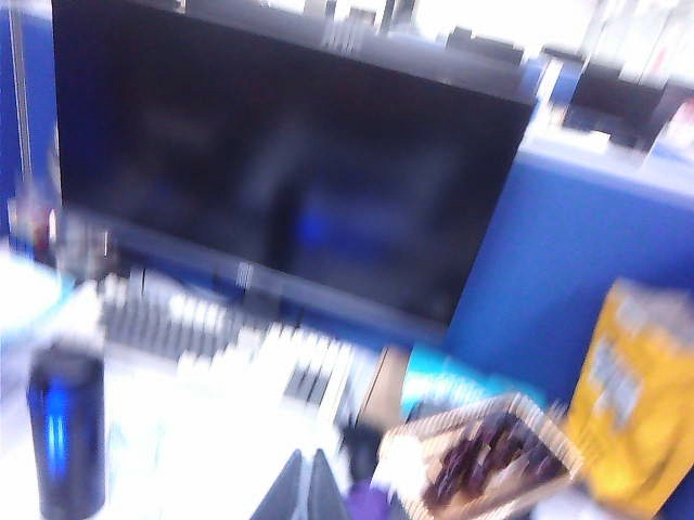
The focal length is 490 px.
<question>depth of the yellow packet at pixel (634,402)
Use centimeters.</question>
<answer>61.3 cm.</answer>
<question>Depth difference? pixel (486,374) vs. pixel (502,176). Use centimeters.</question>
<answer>26.2 cm.</answer>
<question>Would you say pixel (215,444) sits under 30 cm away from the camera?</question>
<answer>Nope.</answer>
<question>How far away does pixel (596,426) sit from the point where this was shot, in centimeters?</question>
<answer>70.4 cm.</answer>
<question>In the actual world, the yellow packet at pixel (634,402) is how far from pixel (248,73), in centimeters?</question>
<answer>62.4 cm.</answer>
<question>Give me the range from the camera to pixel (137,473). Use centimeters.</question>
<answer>60.1 cm.</answer>
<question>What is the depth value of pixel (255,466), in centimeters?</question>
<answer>64.7 cm.</answer>
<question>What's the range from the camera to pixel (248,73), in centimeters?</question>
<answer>60.2 cm.</answer>
